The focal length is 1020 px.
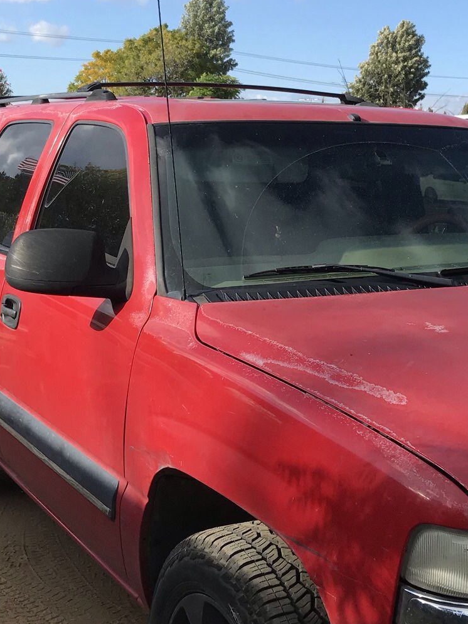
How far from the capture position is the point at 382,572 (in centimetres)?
186

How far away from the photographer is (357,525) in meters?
1.91

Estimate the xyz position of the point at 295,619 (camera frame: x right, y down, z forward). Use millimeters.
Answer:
(125, 617, 2080)

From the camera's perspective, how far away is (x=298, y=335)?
2.42 meters

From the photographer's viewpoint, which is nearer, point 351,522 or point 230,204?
point 351,522

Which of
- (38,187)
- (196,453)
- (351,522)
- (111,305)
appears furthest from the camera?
(38,187)

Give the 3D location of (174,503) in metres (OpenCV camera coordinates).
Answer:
(-0.16, 0.51, 2.73)

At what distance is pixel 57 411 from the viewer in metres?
3.35

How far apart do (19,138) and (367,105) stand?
1461mm

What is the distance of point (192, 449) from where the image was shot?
8.05 feet

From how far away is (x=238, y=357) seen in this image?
2386 mm

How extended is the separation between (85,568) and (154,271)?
1986 mm

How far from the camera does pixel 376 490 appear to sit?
187cm

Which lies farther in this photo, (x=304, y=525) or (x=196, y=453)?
(x=196, y=453)

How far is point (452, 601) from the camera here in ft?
5.87

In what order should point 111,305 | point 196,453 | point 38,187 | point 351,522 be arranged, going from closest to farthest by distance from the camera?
1. point 351,522
2. point 196,453
3. point 111,305
4. point 38,187

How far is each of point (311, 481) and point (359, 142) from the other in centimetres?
170

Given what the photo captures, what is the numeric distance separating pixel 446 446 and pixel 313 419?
0.95ft

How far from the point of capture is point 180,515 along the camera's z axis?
9.00 ft

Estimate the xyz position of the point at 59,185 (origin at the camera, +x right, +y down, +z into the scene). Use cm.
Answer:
(-63, -46, 371)

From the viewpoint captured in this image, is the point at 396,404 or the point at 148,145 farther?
the point at 148,145

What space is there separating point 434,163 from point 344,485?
6.01 ft

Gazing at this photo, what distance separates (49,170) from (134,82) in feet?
1.93
